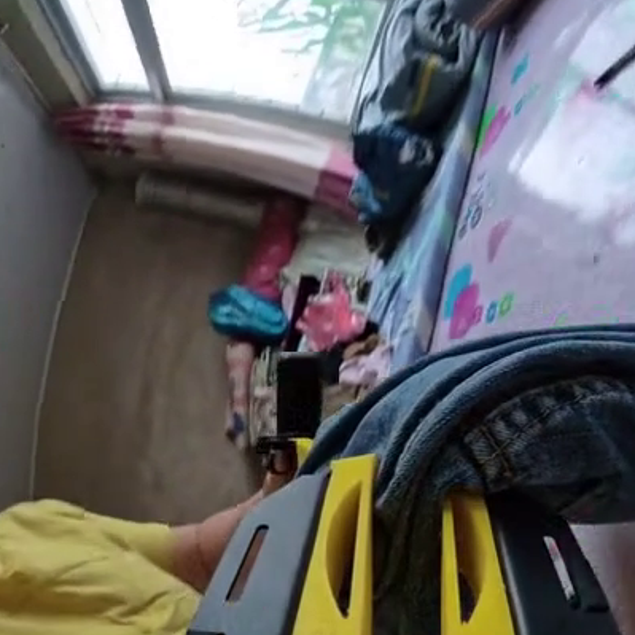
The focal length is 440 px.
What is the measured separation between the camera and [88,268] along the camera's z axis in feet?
12.80

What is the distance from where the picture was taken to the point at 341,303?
231.6 centimetres

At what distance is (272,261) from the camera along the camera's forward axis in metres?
3.53

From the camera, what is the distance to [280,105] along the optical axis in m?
3.22

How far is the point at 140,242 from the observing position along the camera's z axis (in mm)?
3921

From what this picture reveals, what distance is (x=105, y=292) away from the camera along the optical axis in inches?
151.88

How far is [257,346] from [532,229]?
2950 millimetres

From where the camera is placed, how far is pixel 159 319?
3797 millimetres

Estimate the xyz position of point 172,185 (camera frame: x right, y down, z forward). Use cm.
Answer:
(-119.1, -112.9, 370.4)

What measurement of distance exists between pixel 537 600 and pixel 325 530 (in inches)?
1.78

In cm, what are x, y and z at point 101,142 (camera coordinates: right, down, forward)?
(-167.1, -144.1, 332.3)

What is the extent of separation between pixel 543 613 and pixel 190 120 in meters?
3.57

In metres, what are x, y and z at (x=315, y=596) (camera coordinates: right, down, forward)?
(-0.002, 0.048, 0.069)

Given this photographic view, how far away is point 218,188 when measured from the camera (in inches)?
146.06

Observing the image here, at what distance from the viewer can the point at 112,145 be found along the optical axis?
3325mm

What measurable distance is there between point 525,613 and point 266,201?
3.76 meters

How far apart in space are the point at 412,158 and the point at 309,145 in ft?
5.40
